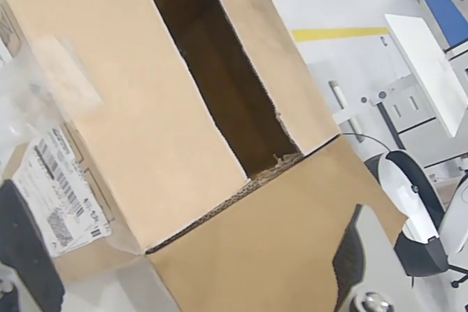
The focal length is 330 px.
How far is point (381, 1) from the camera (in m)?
4.167
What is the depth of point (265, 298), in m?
0.217
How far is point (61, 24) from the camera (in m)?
0.199
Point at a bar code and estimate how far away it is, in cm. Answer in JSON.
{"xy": [55, 220], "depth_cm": 25.0}
